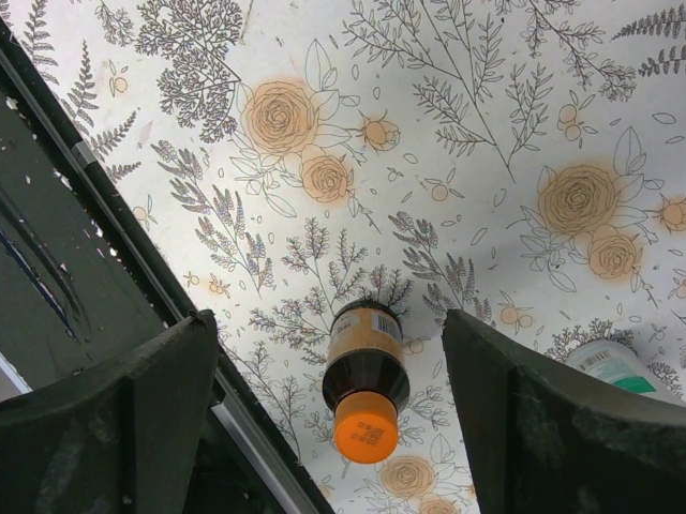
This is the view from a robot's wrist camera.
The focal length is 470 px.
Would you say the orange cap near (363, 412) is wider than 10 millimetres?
yes

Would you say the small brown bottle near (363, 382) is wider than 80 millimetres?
no

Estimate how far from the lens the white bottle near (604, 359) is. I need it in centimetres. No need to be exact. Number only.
27

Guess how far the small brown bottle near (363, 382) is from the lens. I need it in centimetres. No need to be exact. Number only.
22

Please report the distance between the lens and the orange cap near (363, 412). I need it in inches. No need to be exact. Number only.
8

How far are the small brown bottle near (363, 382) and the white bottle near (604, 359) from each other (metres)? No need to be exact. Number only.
0.15

